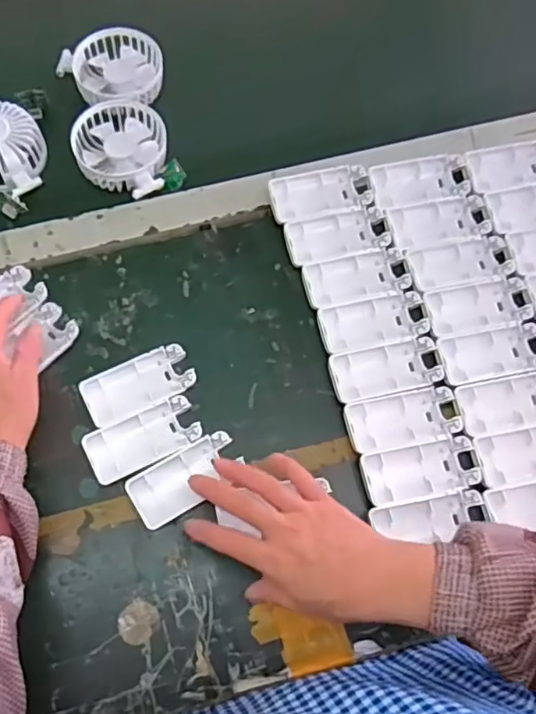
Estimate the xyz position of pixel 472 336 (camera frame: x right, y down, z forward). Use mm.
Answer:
(178, -15, 553)

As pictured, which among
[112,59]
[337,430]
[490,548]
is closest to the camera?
[490,548]

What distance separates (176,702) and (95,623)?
8.6 cm

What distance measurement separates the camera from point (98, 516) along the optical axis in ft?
1.53

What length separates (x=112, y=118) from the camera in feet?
1.97

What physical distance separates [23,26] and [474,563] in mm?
671

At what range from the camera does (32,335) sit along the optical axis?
1.554 ft

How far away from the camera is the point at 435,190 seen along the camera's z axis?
1.996 feet

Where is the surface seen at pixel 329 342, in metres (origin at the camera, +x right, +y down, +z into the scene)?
(0.052, -0.011, 0.536)

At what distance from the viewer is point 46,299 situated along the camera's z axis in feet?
1.71

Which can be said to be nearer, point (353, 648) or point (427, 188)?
point (353, 648)

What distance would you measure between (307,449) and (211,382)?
0.333ft

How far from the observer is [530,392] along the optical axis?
0.55 meters

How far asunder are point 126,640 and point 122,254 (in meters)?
0.34

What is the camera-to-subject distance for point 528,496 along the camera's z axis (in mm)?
509

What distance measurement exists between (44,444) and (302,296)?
265 mm

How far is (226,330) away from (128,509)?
0.593 feet

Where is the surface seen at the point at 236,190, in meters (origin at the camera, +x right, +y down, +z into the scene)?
(-0.032, -0.157, 0.587)

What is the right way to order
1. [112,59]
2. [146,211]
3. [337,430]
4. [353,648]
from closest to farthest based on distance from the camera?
[353,648] → [337,430] → [146,211] → [112,59]

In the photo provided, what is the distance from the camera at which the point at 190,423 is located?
0.50 m

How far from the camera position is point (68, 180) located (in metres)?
0.57

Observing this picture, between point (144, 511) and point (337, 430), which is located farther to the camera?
point (337, 430)

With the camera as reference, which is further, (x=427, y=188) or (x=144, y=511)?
(x=427, y=188)
